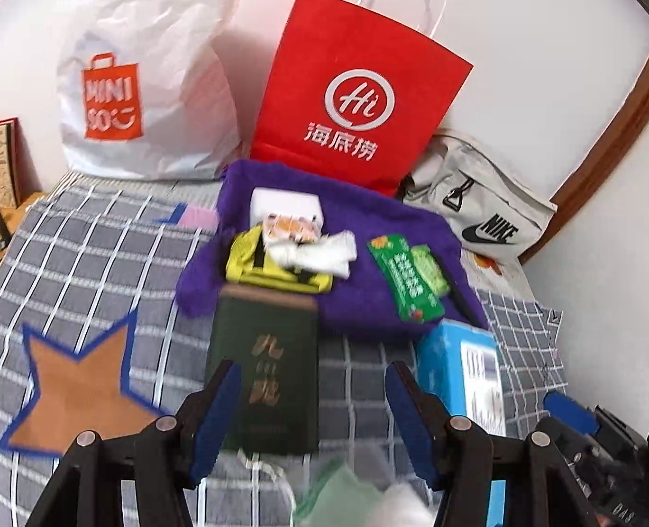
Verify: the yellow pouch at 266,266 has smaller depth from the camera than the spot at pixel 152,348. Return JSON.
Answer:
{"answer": false}
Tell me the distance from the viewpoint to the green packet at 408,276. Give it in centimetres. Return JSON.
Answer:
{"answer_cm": 35.7}
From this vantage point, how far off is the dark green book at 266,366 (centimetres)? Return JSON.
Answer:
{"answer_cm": 18.0}
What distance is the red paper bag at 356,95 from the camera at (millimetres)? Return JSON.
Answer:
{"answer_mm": 313}
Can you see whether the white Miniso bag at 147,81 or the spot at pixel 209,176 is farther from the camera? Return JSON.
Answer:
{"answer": "spot at pixel 209,176"}
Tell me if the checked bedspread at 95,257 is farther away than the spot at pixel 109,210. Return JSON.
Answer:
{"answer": false}
